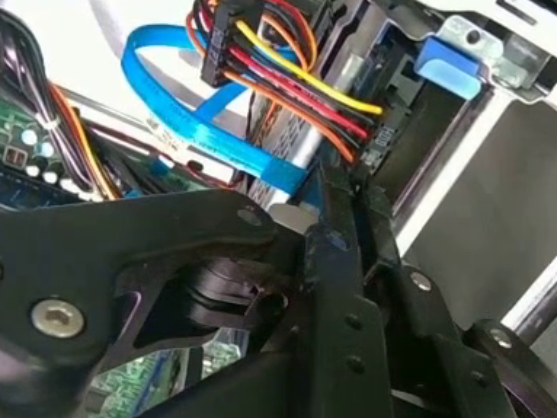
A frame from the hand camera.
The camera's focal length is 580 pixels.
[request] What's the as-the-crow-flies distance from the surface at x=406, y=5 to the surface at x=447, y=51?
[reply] 1.8 centimetres
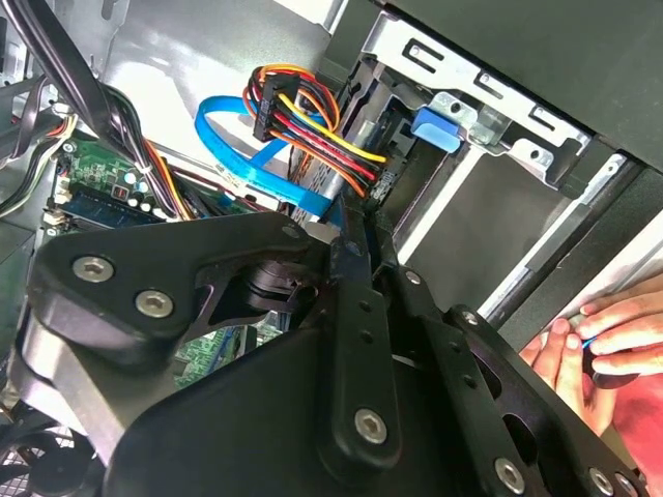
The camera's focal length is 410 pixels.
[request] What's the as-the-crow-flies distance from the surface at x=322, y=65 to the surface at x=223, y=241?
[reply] 6.1 centimetres
